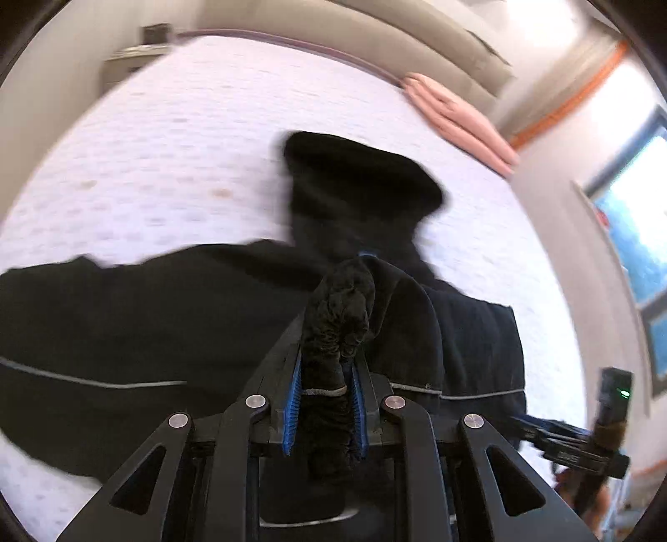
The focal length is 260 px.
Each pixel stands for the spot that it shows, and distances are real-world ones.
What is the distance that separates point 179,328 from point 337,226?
202mm

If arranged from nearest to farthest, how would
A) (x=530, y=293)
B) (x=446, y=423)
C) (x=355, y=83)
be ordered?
(x=446, y=423)
(x=530, y=293)
(x=355, y=83)

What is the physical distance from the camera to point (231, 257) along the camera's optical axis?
24.2cm

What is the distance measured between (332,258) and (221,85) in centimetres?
49.6

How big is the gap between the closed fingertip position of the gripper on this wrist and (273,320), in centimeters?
10.8

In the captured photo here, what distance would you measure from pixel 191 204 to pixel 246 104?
0.959ft

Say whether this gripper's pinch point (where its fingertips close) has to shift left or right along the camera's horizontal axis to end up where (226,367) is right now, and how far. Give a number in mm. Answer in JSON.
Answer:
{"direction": "left", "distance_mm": 87}

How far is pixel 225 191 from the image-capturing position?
28.3 centimetres

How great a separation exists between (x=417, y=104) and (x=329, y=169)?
0.882 metres

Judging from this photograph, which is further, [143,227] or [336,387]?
[143,227]

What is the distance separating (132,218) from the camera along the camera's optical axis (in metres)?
0.217

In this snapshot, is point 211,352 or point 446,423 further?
point 211,352

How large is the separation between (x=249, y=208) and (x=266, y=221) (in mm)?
27

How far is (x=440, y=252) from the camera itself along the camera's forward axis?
39.8cm

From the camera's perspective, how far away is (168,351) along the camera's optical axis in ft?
0.580

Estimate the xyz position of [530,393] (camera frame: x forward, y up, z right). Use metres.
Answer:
(0.338, -0.211, 0.375)

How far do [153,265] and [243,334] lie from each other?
0.114 m

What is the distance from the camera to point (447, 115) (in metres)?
0.758

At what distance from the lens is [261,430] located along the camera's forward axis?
0.064 m

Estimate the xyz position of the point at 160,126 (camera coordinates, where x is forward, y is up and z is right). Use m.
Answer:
(0.288, 0.252, -0.278)

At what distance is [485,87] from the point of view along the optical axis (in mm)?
1202

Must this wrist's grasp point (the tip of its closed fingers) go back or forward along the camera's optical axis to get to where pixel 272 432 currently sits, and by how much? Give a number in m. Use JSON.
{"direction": "back", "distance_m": 0.068}

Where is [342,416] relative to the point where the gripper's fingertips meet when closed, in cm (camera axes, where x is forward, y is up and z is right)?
(-3.7, -2.0, 0.5)

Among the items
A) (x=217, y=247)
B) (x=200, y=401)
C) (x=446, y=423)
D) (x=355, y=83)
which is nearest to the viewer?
(x=446, y=423)

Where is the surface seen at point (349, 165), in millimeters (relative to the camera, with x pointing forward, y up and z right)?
(304, 149, 23)

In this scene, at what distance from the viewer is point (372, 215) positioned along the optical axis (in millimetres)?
324

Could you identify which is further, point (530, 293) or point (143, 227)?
point (530, 293)
